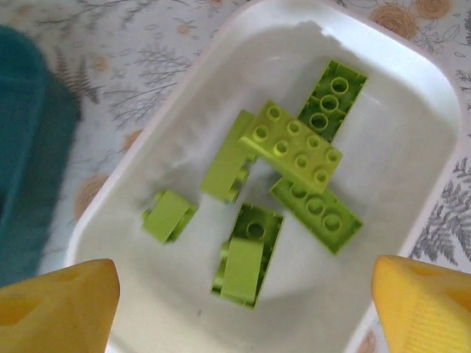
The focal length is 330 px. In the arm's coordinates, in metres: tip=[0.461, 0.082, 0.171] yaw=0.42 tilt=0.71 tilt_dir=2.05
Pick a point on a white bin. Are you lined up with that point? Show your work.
White bin: at (444, 106)
Going straight down, the gripper lands at: (254, 258)
Offset right in the image ≈ 0.121 m
Offset up in the image ≈ 0.088 m
Image right, in the arm's axes = (cos(yaw), sin(yaw)) = (cos(0.42), sin(0.42)) = (0.913, 0.408)
Image up, in the arm's axes = (-sin(yaw), cos(yaw)) = (-0.408, 0.913)
Move = offset right * image right + offset up * image up = 0.121 * (0.913, 0.408) + 0.088 * (-0.408, 0.913) = (0.075, 0.130) m
Goal = tip + move = (0.461, 0.082) + (0.075, 0.130) = (0.536, 0.212) m
Length of the move = sqrt(0.075^2 + 0.130^2) = 0.150 m
Lined up (within 0.02 m)? 0.150 >= 0.02, so no
